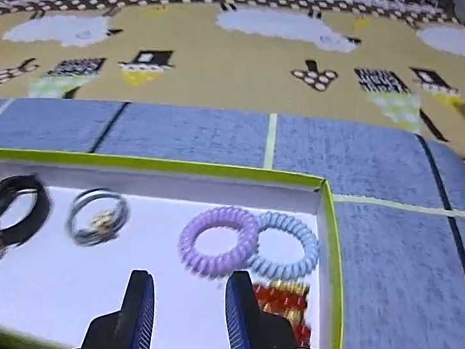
For the tray at pixel x=34, y=305, the stationary target, which direction must the purple coil be moved horizontally in the image?
Answer: left
Is the purple coil narrow enough for gripper fingers that max out at 0.04 m?
Answer: no
Looking at the picture, is the purple coil down or up from the tray at pixel x=34, y=305? Just say which.
Answer: up
